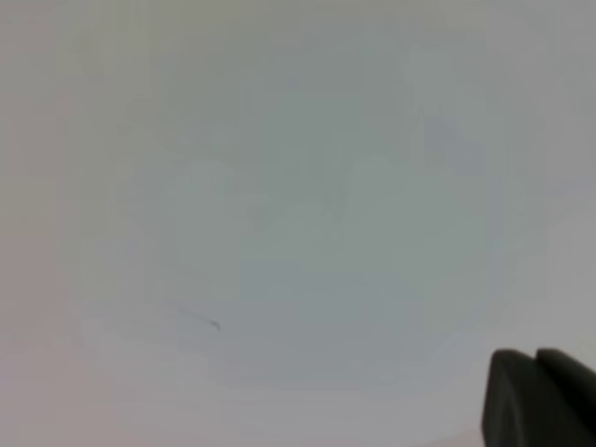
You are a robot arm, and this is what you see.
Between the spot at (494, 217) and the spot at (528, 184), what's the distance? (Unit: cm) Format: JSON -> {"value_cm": 2.6}
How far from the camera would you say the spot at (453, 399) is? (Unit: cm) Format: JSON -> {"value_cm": 34.9}
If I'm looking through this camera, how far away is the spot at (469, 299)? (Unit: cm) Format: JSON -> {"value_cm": 33.9}
